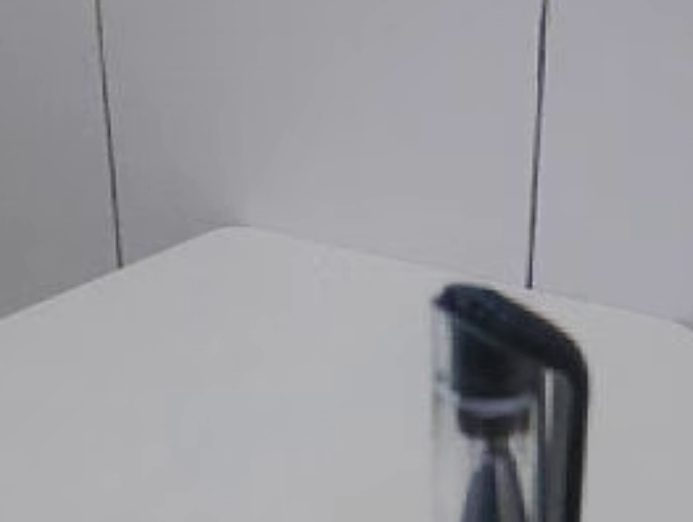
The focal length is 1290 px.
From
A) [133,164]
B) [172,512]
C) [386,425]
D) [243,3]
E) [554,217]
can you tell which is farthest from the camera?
[133,164]

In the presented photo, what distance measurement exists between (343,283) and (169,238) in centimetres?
24.6

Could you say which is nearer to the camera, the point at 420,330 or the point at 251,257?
the point at 420,330

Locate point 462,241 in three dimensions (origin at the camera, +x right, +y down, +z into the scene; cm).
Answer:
(9.1, -1.6, 101.6)

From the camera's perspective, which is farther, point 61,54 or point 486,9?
point 61,54

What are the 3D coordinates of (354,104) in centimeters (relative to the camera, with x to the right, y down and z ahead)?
(0.7, -12.2, 103.2)

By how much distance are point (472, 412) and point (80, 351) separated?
32.05 inches

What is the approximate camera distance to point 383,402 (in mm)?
816

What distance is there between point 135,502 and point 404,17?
444 mm

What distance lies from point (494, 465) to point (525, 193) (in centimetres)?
88.0

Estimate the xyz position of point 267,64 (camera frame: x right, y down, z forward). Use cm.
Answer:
(-6.1, -15.6, 106.7)

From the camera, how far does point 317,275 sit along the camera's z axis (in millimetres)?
1028

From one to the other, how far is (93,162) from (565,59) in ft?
1.60

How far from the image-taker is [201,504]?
0.70 metres

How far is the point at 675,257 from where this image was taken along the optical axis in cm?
91.5

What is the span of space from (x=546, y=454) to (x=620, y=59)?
82.6cm

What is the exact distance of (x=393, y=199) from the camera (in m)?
1.04

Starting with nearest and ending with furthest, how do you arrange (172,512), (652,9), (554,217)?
(172,512), (652,9), (554,217)

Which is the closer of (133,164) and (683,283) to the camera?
(683,283)

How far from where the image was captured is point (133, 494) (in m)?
0.71

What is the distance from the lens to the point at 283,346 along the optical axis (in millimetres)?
898

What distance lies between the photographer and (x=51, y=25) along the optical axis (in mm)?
1187

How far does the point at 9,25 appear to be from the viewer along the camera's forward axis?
1215 millimetres
